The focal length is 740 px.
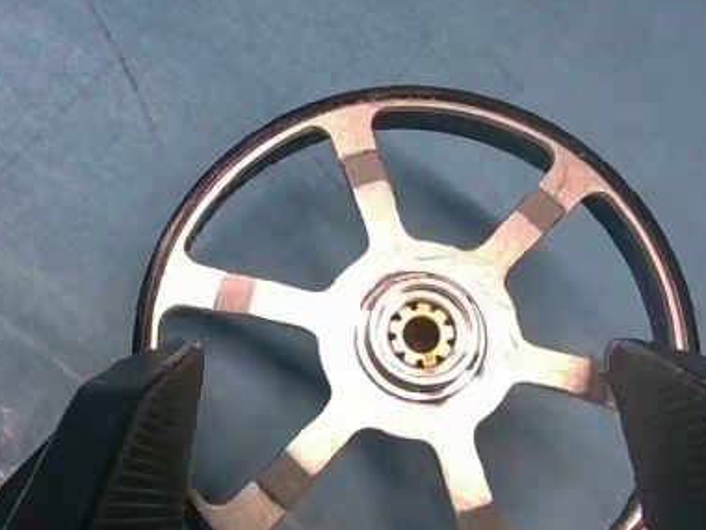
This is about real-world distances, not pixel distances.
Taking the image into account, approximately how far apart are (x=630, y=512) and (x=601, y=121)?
0.351 feet

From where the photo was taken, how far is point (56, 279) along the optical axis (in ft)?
0.414

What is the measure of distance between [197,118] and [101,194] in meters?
0.026

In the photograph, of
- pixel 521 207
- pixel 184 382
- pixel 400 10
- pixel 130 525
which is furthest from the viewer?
pixel 400 10

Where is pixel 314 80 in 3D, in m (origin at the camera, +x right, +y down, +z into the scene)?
(-0.008, -0.040, 0.160)

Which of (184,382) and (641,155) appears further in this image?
(641,155)

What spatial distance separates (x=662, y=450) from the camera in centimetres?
8.9

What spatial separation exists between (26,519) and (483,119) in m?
0.084

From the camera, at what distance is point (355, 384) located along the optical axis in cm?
10.4

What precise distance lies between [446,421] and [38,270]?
0.245 ft

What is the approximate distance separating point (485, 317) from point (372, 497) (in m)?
0.044

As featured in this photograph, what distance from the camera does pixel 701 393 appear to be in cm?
8.2

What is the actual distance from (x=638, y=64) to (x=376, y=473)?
0.432 ft

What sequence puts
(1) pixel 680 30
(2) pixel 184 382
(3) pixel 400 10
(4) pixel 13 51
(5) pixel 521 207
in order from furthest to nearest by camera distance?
(1) pixel 680 30
(3) pixel 400 10
(4) pixel 13 51
(5) pixel 521 207
(2) pixel 184 382

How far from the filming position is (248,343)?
5.20 inches

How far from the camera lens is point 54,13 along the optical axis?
0.145 meters

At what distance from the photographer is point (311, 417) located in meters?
0.130

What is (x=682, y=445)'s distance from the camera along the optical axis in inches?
3.32

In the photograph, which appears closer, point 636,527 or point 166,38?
point 636,527

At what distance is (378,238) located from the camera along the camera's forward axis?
11.0 cm

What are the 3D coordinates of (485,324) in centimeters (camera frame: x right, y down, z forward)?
(1.9, 0.9, 10.6)

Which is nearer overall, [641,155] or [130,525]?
[130,525]

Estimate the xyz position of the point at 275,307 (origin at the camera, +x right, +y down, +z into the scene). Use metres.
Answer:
(-0.011, 0.006, 0.107)
